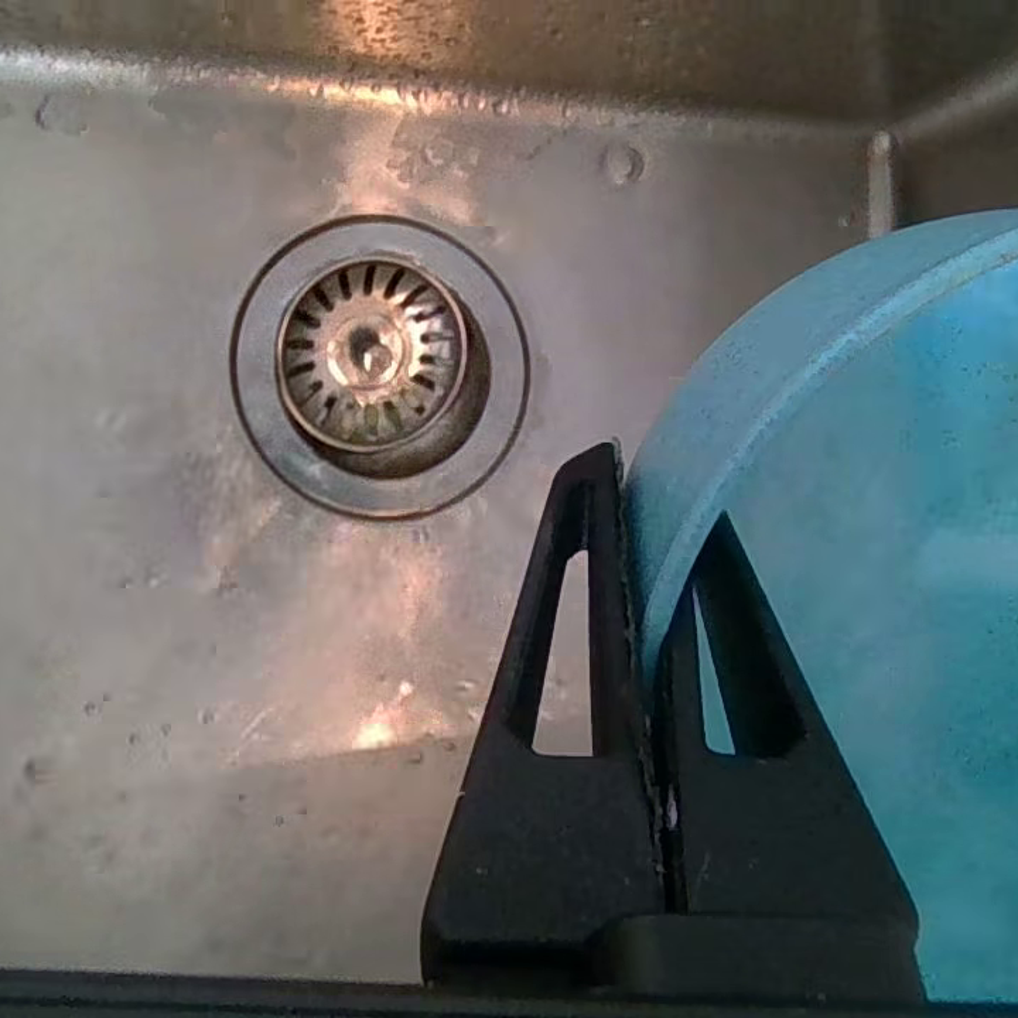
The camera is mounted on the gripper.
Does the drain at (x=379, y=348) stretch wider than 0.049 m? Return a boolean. True
